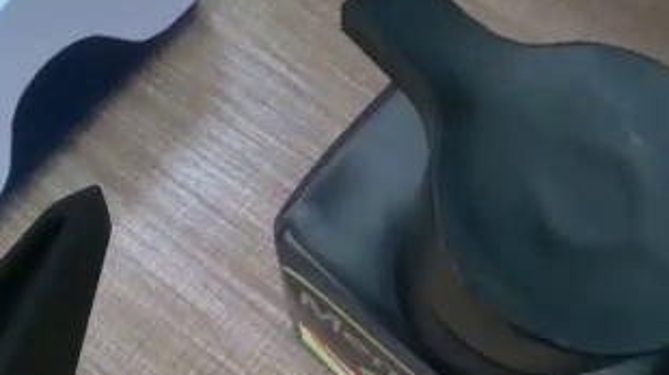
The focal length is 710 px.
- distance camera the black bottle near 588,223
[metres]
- 0.064 m
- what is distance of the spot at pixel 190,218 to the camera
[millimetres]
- 201 mm
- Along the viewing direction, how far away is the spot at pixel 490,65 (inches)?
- 2.7 in
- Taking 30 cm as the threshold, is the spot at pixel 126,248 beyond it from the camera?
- No
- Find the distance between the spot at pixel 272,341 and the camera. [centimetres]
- 18.9 cm
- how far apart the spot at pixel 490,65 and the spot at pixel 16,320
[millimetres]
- 65 mm
